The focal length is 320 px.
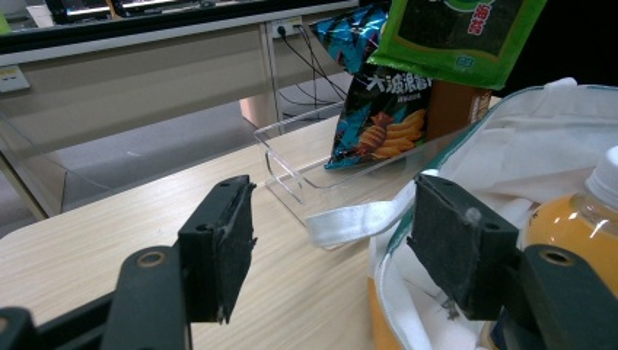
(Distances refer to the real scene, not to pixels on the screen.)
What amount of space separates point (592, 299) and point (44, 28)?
1.102 meters

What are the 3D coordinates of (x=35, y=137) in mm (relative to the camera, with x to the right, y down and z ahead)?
(-1068, -148, 1229)

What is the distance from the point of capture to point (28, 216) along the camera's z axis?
1.393 m

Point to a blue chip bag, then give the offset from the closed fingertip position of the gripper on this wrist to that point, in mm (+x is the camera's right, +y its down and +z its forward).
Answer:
(372, 95), offset (63, -100, 252)

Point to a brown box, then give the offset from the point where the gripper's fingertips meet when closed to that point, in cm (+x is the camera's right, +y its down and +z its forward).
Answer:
(455, 107), offset (15.5, -8.5, 24.2)

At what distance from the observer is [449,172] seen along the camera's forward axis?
21.2 cm

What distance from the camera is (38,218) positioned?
1332mm

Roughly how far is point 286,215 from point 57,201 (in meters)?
1.550

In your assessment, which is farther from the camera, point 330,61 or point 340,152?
point 330,61

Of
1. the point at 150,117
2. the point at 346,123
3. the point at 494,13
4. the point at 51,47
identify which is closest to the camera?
the point at 494,13

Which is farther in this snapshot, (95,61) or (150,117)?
(150,117)

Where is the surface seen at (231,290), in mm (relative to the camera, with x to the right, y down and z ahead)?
(-20, 29, 80)

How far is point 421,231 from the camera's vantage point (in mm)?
100

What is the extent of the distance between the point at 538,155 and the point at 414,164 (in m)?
0.145

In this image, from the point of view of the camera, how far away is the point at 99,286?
12.01 inches

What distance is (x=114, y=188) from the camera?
62.38 inches

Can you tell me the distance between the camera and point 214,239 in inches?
2.78

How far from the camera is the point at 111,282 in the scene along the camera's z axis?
0.309m

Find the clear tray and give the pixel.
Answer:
(292, 166)

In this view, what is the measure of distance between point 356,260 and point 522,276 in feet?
0.833
